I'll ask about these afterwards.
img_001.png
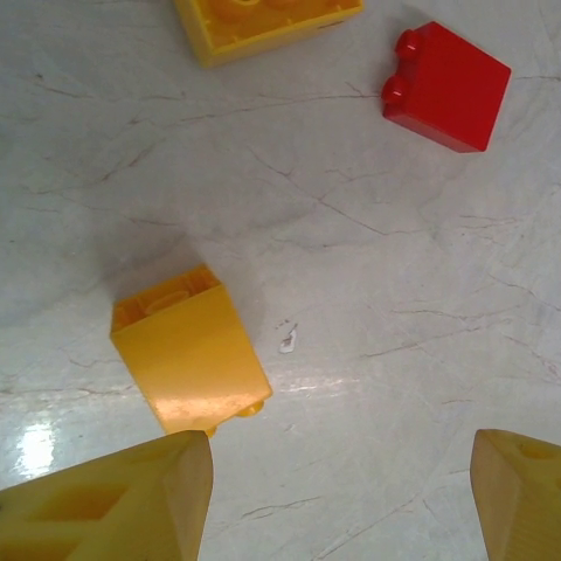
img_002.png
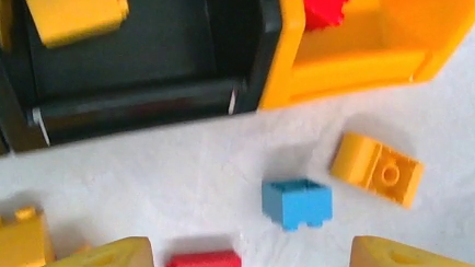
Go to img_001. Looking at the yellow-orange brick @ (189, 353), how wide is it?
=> Around 0.031 m across.
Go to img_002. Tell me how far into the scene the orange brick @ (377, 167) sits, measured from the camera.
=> Depth: 0.276 m.
